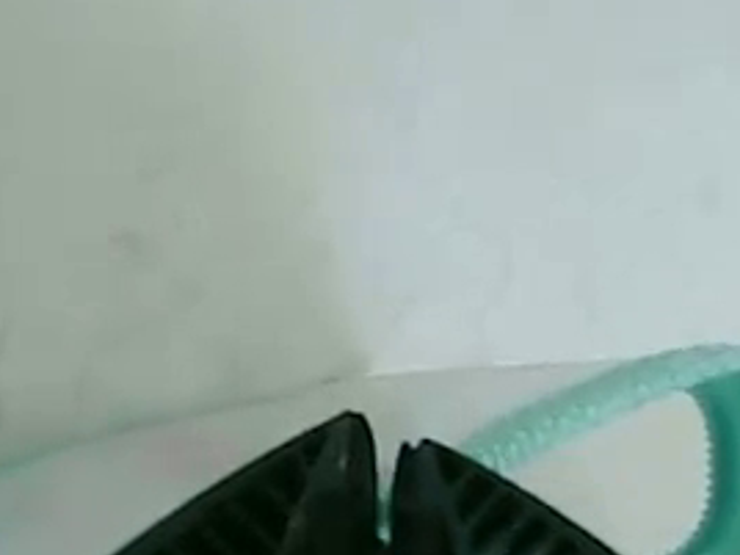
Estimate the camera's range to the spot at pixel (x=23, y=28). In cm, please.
Maybe 33.9 cm.

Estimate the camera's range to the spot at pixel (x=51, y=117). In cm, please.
Maybe 33.5 cm.

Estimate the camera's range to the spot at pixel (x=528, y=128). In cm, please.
Maybe 35.1 cm.

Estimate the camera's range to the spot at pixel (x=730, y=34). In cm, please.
Maybe 36.4 cm.

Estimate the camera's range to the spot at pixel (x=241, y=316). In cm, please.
Maybe 33.1 cm.

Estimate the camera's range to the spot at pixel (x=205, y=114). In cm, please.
Maybe 34.0 cm.

